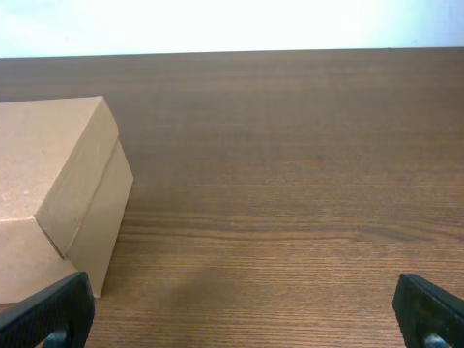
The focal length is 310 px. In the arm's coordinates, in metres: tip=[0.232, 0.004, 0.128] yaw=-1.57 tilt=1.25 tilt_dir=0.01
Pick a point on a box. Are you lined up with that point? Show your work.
Box: pixel (37, 175)
Going straight down, the gripper lands: below the picture
Gap right in the picture ≈ -0.132 m
Gap up in the picture ≈ 0.096 m
Picture right, in the arm's axes = (cos(yaw), sin(yaw)) = (cos(-1.57), sin(-1.57)) = (0.001, -1.000)
Picture up, in the arm's axes = (-sin(yaw), cos(yaw)) = (1.000, 0.001)
Move = gap right * picture right + gap up * picture up = -0.132 * (0.001, -1.000) + 0.096 * (1.000, 0.001) = (0.096, 0.132) m
New position = tip + move = (0.232, 0.004) + (0.096, 0.132) = (0.328, 0.136) m
Distance to move = sqrt(0.096^2 + 0.132^2) = 0.163 m
Lined up (within 0.02 m)? 0.163 >= 0.02, so no
